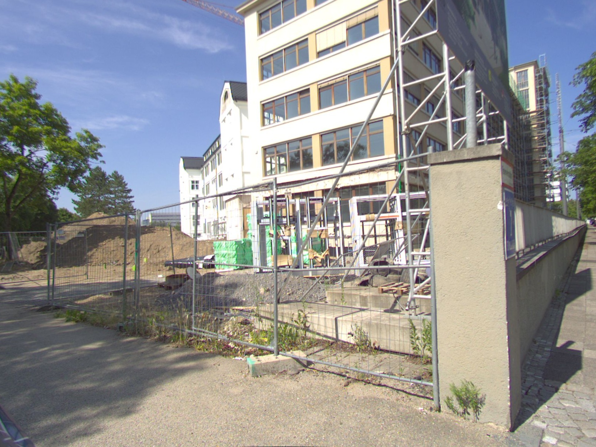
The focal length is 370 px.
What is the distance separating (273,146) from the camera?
30955 mm

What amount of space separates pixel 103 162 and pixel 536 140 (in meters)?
67.6

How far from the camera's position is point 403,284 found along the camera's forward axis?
671 centimetres

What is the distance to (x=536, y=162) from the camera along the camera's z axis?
64475 mm

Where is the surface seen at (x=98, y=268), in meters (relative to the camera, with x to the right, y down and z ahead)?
(-10.95, 2.41, 20.10)

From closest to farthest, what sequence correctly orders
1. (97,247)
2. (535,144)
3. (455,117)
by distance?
1. (455,117)
2. (97,247)
3. (535,144)

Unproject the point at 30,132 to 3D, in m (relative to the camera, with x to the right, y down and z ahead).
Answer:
(-15.82, -5.22, 21.44)

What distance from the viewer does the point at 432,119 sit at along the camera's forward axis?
13.6 ft

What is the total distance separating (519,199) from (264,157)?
1181 inches

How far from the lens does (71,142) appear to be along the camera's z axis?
23.7 m

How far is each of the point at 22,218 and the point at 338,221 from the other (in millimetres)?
73811

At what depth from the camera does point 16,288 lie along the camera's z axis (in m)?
13.5

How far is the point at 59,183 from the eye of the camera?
22.0m

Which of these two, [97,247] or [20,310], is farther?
[97,247]

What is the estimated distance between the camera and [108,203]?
7802 cm

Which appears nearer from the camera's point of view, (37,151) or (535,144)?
(37,151)

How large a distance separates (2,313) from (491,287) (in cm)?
1047

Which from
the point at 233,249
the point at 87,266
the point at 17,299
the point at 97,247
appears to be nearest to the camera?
the point at 17,299

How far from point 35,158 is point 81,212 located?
57.7 metres

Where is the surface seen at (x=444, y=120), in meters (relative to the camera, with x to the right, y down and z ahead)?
(1.67, -1.15, 4.29)

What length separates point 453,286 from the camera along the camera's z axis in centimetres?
695

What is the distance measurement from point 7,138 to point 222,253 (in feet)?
49.4

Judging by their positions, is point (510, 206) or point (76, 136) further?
point (76, 136)
